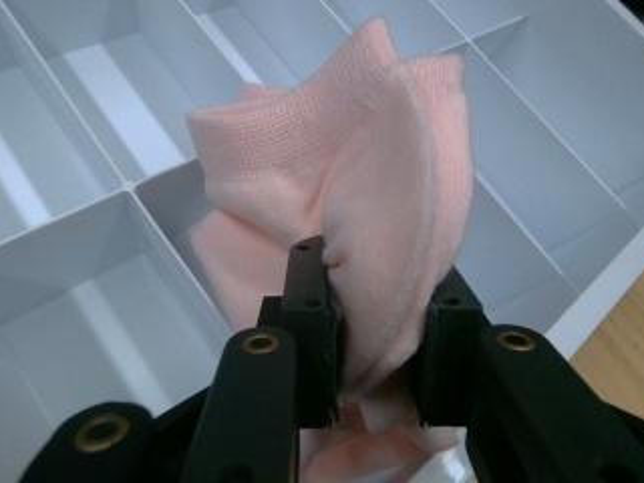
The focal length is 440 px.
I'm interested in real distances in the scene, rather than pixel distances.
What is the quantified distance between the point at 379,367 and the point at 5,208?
17.1cm

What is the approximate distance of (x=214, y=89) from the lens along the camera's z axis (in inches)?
7.59

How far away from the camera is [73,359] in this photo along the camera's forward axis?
16.0 cm

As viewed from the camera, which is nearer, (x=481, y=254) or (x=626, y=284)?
(x=626, y=284)

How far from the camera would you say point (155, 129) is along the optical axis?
207 mm

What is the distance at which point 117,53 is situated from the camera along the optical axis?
22.0 centimetres

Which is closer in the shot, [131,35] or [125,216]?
[125,216]

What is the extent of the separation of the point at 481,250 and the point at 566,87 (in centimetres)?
12.0

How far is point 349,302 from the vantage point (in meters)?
0.08

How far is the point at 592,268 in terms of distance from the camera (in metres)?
0.15

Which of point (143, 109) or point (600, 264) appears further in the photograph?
point (143, 109)

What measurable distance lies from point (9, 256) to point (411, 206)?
0.12m

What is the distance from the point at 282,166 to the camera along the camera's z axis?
0.323ft

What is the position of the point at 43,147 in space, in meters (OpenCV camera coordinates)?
(-0.120, -0.041, 0.190)

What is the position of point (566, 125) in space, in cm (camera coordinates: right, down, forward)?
(14.1, -6.7, 25.0)

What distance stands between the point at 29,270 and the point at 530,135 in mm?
220

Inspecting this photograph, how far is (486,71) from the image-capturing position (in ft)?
0.71

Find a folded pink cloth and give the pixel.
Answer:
[345, 192]
